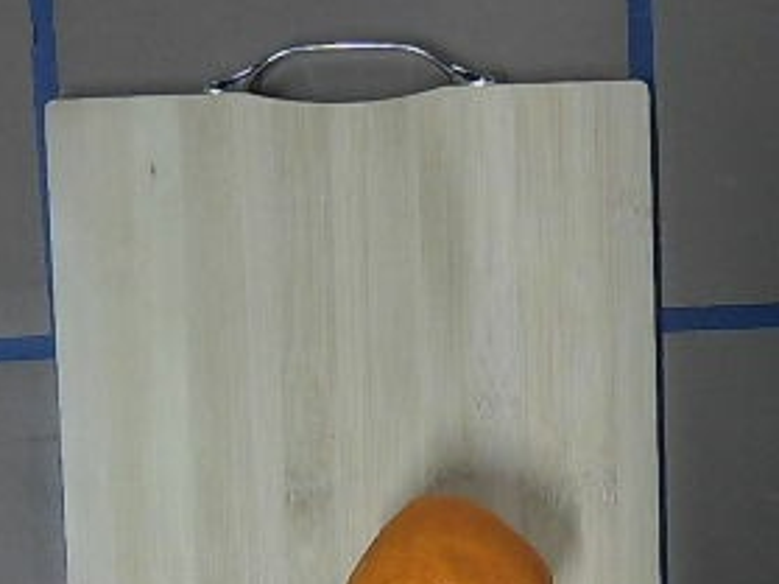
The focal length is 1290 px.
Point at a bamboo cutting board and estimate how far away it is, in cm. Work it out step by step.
Position in the image: (336, 311)
Endpoints: (69, 506), (655, 491)
Span in the image = sqrt((655 - 69)^2 + (506 - 491)^2) = 586 px
Physical span: about 24.1 cm
Distance = focal length * physical span / span in the image = 1290 * 24.1 / 586 = 53.1 cm
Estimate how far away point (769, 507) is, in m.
0.53
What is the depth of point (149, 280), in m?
0.52
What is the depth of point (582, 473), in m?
0.52
